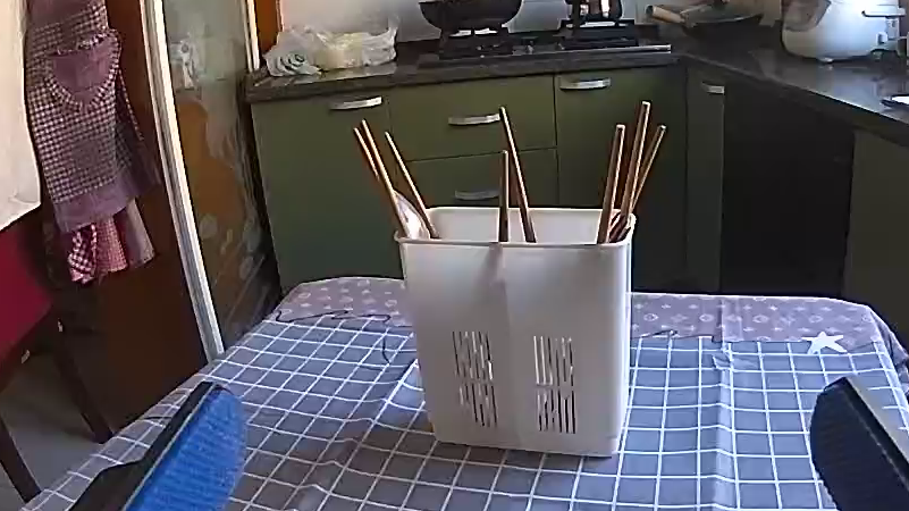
- Not the length, the width: how wide is the white utensil holder @ (522, 329) in millimetres?
- It's about 138 mm across.
- Say how far the white utensil holder @ (522, 329) is from the chopstick @ (604, 236). I need it in millimetres.
- They're about 77 mm apart.
